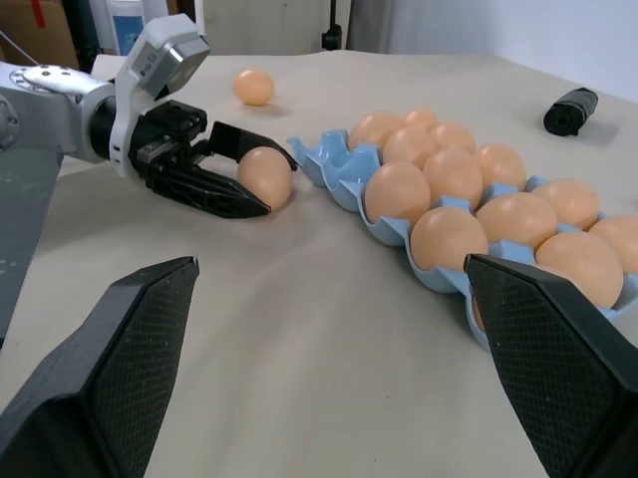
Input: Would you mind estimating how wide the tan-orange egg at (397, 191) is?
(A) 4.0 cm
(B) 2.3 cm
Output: A
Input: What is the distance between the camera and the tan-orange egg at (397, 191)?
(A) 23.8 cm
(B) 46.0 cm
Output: A
